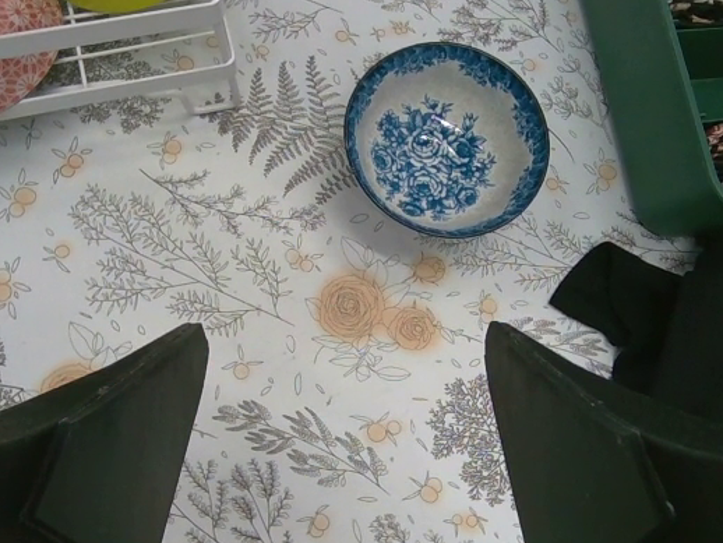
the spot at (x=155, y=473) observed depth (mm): 111
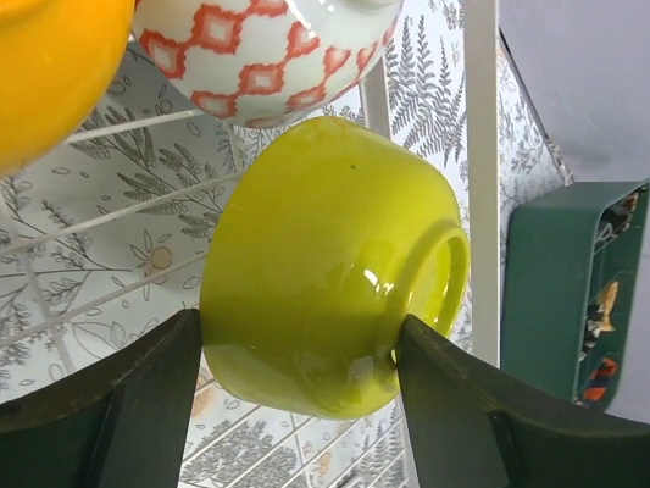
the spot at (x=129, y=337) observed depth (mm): 210
